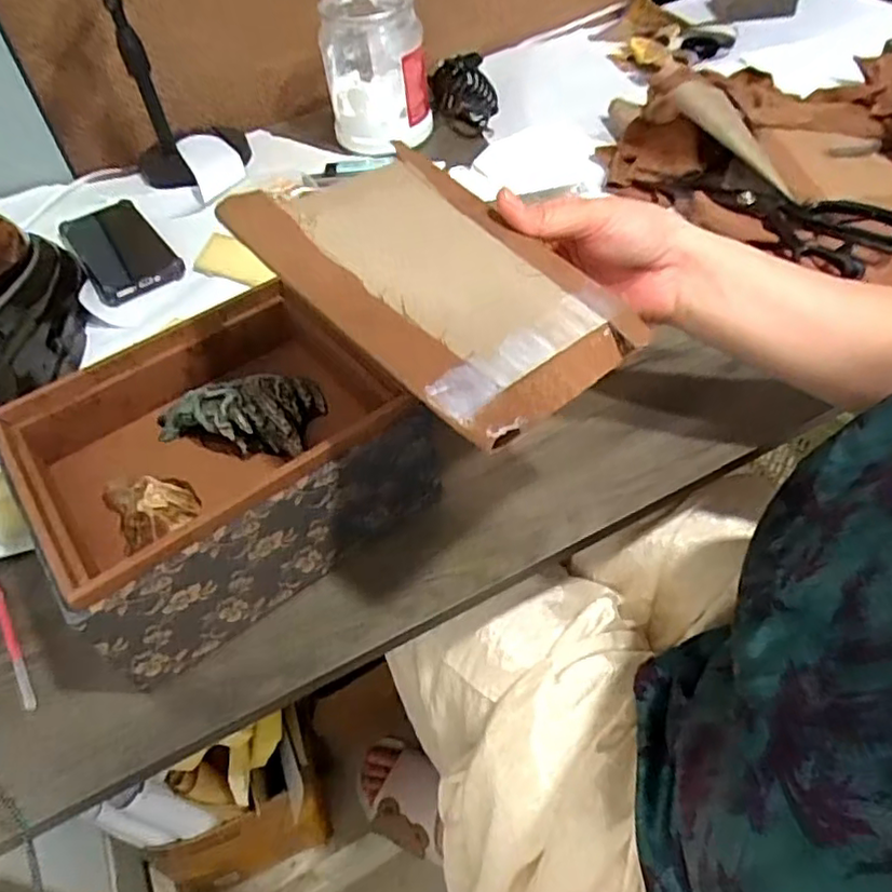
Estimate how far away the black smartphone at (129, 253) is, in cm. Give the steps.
Opposite edges: (95, 211), (149, 292)
Real span parallel to the image plane ≈ 9.8 cm
Apparent span = √((149 − 95)² + (292 − 211)²) = 97 px
Focal length ≈ 680 px
Distance from the camera = focal length × real span ÷ apparent span = 680 × 9.8 ÷ 97 = 68.7 cm
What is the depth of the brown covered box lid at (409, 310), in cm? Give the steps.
Opposite edges: (233, 195), (519, 432)
Real span parallel to the image plane ≈ 19.4 cm
Apparent span = √((519 − 233)² + (432 − 195)²) = 371 px
Distance from the camera = focal length × real span ÷ apparent span = 680 × 19.4 ÷ 371 = 35.6 cm
